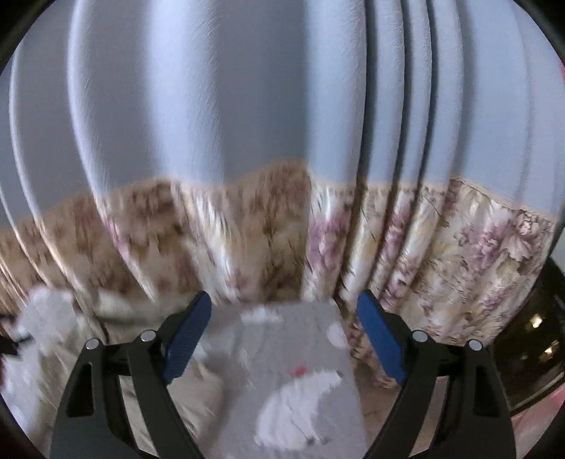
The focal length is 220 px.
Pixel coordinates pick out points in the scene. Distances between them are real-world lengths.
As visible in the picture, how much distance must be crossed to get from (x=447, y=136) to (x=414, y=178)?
3.73 inches

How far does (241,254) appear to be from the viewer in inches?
14.42

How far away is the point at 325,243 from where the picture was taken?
33.3 centimetres

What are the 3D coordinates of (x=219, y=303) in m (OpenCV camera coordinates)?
(-0.134, 0.148, 0.425)

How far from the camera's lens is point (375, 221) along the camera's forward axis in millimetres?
319

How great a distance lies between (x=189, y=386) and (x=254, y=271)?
0.243 m

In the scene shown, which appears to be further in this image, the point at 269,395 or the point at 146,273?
the point at 146,273

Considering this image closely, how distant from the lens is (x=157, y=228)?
414 mm

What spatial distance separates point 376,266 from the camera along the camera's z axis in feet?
1.313

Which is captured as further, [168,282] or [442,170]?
[168,282]

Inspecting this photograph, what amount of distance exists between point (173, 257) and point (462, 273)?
0.669m

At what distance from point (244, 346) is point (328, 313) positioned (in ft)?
0.554

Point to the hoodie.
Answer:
(46, 318)

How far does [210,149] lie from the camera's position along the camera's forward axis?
0.893 ft

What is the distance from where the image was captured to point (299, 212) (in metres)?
0.403

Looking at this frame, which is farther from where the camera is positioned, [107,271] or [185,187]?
[107,271]

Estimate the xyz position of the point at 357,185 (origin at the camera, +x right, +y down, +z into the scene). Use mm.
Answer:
(111, -70, 307)

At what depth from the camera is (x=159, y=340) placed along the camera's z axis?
69mm
